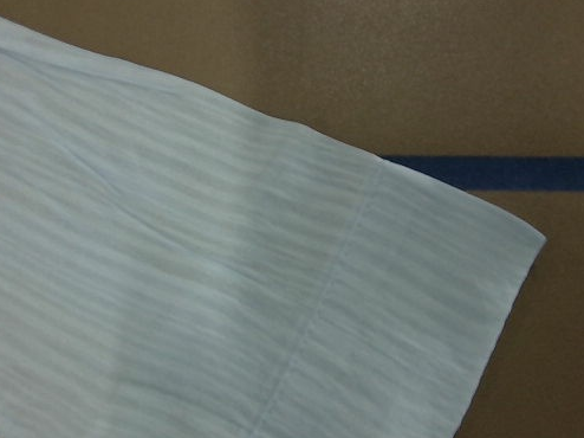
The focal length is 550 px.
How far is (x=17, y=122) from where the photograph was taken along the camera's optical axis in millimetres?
181

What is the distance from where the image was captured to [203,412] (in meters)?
0.17

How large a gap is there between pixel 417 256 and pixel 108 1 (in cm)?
13.0

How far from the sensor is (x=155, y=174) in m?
0.17

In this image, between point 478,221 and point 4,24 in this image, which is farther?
point 4,24

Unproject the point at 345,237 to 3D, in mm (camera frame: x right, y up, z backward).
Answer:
(16, -5, -163)

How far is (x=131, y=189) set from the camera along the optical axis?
17.3cm

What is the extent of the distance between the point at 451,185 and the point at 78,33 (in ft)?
0.42

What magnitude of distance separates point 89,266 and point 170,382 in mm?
44

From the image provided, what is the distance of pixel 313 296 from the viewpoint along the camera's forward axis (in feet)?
0.54

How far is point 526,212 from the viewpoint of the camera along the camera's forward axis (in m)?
0.16

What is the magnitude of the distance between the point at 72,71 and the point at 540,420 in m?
0.18

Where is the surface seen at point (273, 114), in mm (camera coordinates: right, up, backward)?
(-6, 33, -170)

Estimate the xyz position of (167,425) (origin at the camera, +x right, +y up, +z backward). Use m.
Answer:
(-0.037, -0.062, -0.166)

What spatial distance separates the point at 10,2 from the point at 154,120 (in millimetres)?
67

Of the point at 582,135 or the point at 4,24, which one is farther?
the point at 4,24

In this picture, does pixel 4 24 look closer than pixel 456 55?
No

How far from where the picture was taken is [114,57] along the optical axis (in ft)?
0.59

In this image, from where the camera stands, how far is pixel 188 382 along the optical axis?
166 millimetres

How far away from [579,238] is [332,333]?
76 mm

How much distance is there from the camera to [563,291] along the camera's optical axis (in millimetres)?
154
